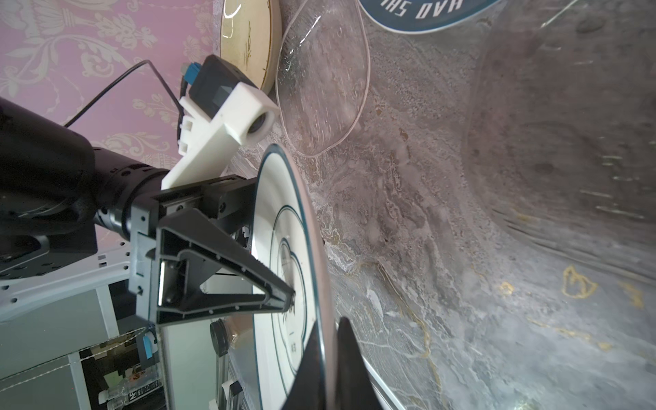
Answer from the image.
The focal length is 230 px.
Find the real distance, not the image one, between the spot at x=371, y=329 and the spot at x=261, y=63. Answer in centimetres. Estimated: 36.5 centimeters.
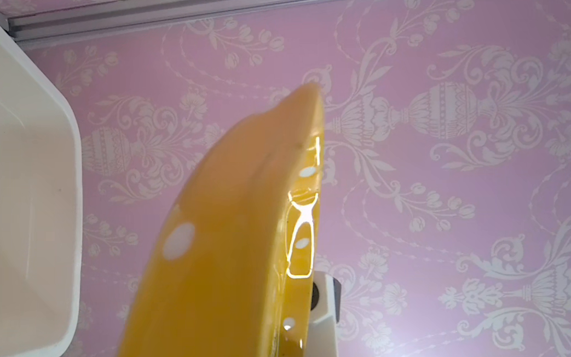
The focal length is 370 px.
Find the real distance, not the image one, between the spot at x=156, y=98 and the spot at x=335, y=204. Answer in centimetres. Estimated: 34.6 centimeters.
